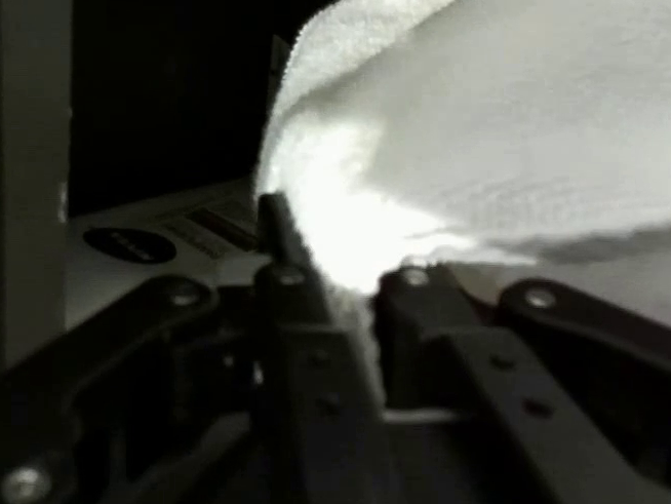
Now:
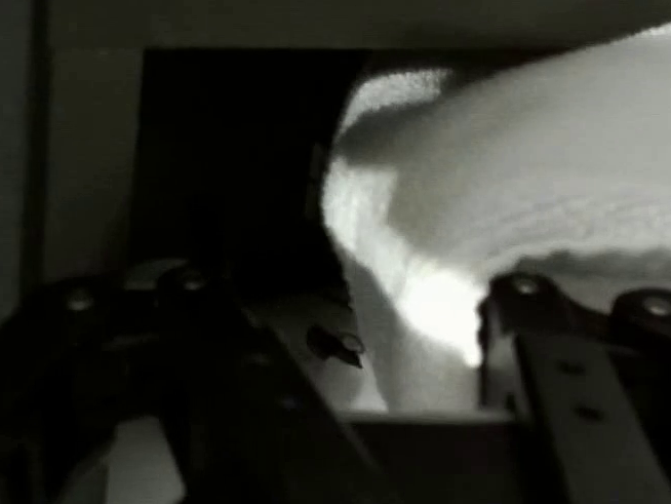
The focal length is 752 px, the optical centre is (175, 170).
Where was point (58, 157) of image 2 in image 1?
out of view
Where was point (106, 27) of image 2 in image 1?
out of view
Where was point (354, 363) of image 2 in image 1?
hidden
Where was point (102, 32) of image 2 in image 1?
out of view
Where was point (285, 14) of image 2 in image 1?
out of view
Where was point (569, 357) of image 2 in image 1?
on the gripper
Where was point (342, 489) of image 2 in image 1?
on the gripper
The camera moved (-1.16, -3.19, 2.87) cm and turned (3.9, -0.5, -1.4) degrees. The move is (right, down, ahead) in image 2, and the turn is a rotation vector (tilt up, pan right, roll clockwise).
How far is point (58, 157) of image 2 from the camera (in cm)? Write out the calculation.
Match in image 1: out of view, so can't triangulate
Depth by eye ~ 12.0 cm
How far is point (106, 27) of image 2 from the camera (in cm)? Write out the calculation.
Match in image 1: out of view, so can't triangulate
Depth by eye ~ 11.8 cm
